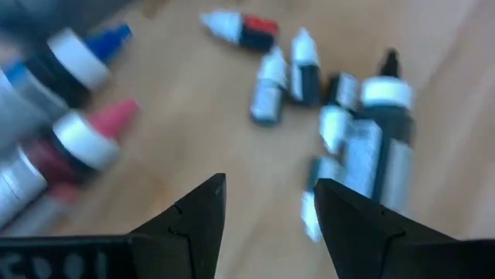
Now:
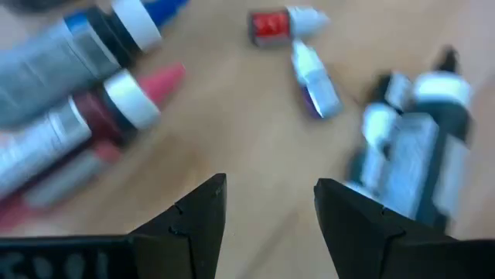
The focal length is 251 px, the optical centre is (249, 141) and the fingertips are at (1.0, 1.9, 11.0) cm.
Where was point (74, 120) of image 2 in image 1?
[27, 171]
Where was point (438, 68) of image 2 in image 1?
[382, 73]
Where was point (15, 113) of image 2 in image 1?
out of view
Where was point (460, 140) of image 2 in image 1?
[403, 142]
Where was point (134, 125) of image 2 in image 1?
[90, 166]
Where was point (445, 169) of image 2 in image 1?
[391, 173]
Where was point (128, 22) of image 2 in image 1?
[70, 65]
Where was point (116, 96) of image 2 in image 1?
[67, 140]
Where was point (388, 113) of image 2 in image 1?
[341, 113]
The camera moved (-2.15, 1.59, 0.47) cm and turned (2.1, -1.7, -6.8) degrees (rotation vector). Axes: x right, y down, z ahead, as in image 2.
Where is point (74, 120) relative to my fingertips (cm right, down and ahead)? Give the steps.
In image 1: (27, 171)
Lens distortion: small
With the camera's turn undone = (27, 171) rotated by (-2.1, 1.7, 6.8) degrees = (37, 154)
Parallax in x = 37 − 74 = -37 px
Pixels from centre = 37 − 249 = -212 px
Depth = (focal length × move right − pixels from centre × move ahead) ÷ parallax = (251 × (-2.15) − (-212) × 0.47) ÷ (-37) = (-539.65 − (-99.64)) ÷ (-37) = -440.01 ÷ (-37) = 11.9 cm
Right of the camera = (x − centre x) × depth ÷ focal length = (74 − 249) × 11.9 ÷ 251 = -8.3 cm
Down from the camera = (y − centre y) × depth ÷ focal length = (120 − 141) × 11.9 ÷ 251 = -1.0 cm
From the fingertips = (right, down, depth) − fingertips = (-8.3, -1.0, 11.9) − (1.0, 1.9, 11.0) = (-9.3, -2.9, 0.9) cm
Would the fingertips close on that exact spot? no
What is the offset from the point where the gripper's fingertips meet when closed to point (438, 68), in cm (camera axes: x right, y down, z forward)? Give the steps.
In image 1: (382, 73)
Lens distortion: small
With the camera's turn undone = (382, 73) rotated by (-2.1, 1.7, 6.8) degrees = (397, 98)
Parallax in x = 397 − 438 = -41 px
Pixels from centre = 397 − 249 = 148 px
Depth = (focal length × move right − pixels from centre × move ahead) ÷ parallax = (251 × (-2.15) − 148 × 0.47) ÷ (-41) = (-539.65 − 69.56) ÷ (-41) = -609.21 ÷ (-41) = 14.9 cm
Right of the camera ≈ 11.4 cm
Down from the camera ≈ -4.4 cm
From the fingertips = (right, down, depth) − fingertips = (11.4, -4.4, 14.9) − (1.0, 1.9, 11.0) = (10.4, -6.3, 3.9) cm
Would the fingertips close on that exact spot? no
